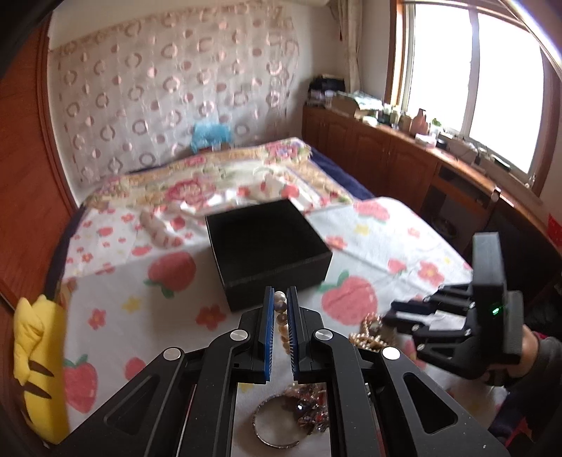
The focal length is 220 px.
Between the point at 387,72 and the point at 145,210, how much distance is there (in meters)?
2.11

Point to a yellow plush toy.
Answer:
(39, 355)

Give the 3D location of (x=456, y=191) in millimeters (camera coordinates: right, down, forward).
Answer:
(1020, -278, 923)

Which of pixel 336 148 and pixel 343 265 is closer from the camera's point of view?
pixel 343 265

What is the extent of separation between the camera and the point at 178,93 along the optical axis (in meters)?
1.39

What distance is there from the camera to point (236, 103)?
1.69 metres

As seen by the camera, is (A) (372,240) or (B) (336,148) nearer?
(A) (372,240)

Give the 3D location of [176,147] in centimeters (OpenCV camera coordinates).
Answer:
(-96.2, -84.5, 170.1)

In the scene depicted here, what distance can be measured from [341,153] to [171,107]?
5.100 ft

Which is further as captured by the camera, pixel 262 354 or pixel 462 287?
pixel 462 287

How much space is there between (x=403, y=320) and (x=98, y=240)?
0.95 m

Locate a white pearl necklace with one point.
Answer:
(281, 318)

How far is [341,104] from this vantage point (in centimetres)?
152.6

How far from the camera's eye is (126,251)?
629mm

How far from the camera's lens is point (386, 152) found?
1311 mm

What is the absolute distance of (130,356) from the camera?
7.07 inches

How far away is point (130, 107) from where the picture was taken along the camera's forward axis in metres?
1.23

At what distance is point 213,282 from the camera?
0.896 ft

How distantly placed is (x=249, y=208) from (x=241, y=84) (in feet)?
6.20
